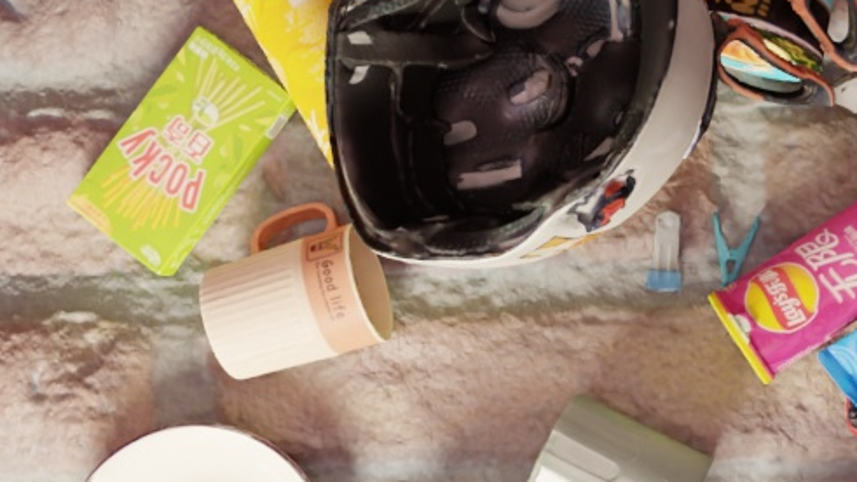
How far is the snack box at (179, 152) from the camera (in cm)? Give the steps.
Endpoints: (251, 61), (115, 244)
Actual size: about 15.9 cm
Size in pixels = sqrt((251 - 115)^2 + (244 - 61)^2) = 228 px
Focal length: about 1600 px
Distance = focal length * actual size / size in pixels = 1600 * 15.9 / 228 = 111.6 cm
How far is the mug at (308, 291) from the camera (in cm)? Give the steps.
Endpoints: (201, 319), (380, 263)
Actual size: about 12.7 cm
Size in pixels = sqrt((380 - 201)^2 + (319 - 263)^2) = 188 px
Distance = focal length * actual size / size in pixels = 1600 * 12.7 / 188 = 108.1 cm
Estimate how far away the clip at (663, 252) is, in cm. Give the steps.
Endpoints: (675, 212), (662, 293)
Actual size: about 5.7 cm
Size in pixels = sqrt((675 - 662)^2 + (293 - 212)^2) = 82 px
Distance = focal length * actual size / size in pixels = 1600 * 5.7 / 82 = 111.2 cm
